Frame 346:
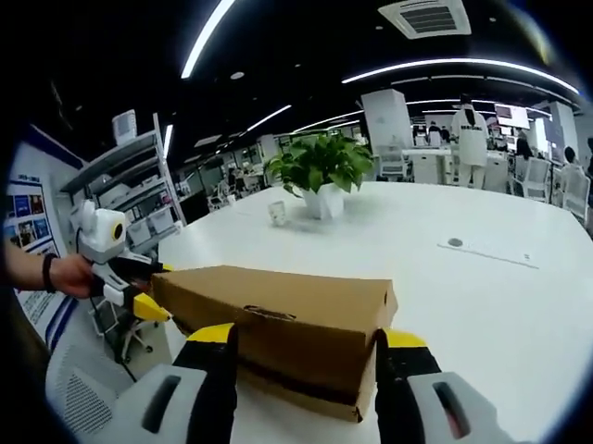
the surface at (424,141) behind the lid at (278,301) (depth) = 3.88 m
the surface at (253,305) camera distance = 0.13 m
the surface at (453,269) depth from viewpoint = 0.31 m
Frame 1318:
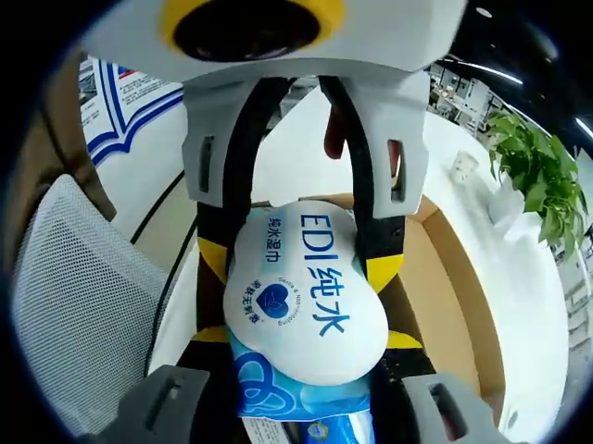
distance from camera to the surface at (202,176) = 0.08 m
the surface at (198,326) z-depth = 0.11 m
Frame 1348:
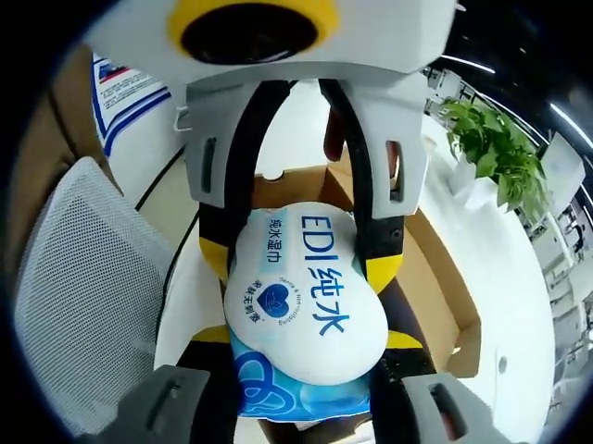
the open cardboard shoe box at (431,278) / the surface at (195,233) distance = 0.37 m
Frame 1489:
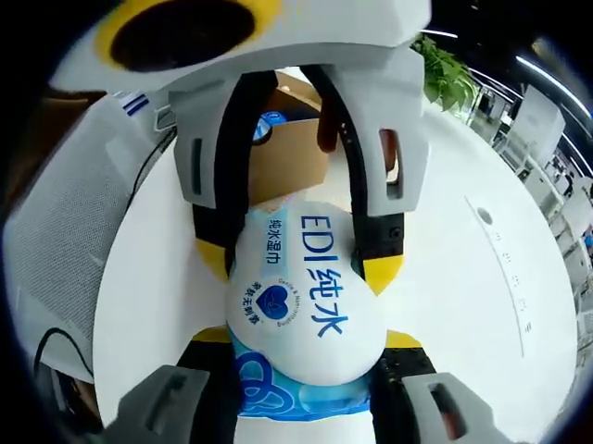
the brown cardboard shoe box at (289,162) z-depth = 0.19 m
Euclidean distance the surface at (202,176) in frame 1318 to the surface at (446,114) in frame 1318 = 5.74 m
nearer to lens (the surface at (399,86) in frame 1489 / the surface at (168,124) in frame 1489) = the surface at (399,86) in frame 1489
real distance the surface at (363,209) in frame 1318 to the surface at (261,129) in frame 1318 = 0.06 m
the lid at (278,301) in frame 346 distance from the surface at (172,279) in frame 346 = 0.14 m
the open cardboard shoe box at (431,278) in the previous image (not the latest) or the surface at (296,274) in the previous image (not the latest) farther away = the open cardboard shoe box at (431,278) in the previous image (not the latest)
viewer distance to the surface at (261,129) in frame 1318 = 0.08 m
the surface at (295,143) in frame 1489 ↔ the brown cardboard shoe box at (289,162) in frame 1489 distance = 0.02 m
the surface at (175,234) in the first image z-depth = 1.19 m
